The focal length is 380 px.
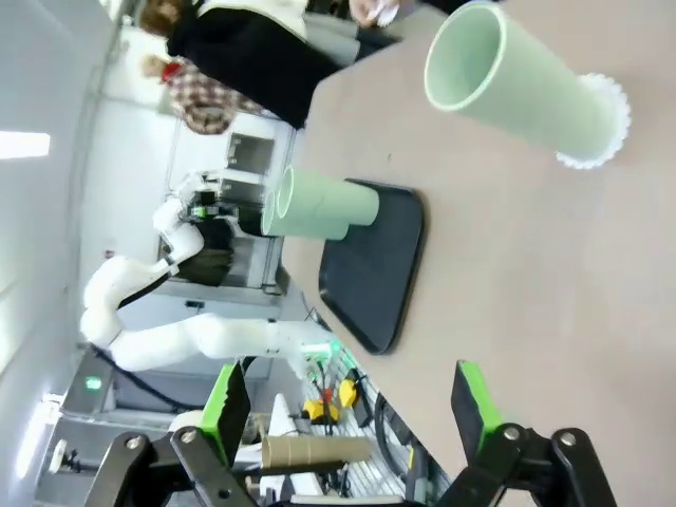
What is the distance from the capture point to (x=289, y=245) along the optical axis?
3.783 feet

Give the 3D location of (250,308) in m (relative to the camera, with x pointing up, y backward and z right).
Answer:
(-0.476, -4.294, -1.025)

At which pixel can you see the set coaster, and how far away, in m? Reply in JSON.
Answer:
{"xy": [615, 117], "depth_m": 0.256}

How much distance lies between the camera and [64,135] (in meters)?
2.90

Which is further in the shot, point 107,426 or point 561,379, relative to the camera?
point 107,426

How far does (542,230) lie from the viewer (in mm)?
333

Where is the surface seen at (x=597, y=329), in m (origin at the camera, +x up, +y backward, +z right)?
(-0.051, -0.266, 0.214)

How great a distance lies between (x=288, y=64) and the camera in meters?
1.66

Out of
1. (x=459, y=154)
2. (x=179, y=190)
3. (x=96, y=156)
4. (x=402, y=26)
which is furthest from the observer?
(x=96, y=156)

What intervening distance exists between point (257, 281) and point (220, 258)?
0.70 metres

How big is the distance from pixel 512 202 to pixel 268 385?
4.60 metres

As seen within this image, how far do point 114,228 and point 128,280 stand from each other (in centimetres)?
356.3

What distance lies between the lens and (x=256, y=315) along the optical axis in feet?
14.30

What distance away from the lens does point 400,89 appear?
2.029 ft

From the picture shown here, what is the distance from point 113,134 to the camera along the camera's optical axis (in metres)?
3.57

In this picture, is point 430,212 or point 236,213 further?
point 236,213

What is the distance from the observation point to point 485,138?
419 mm

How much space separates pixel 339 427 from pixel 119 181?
3.97m
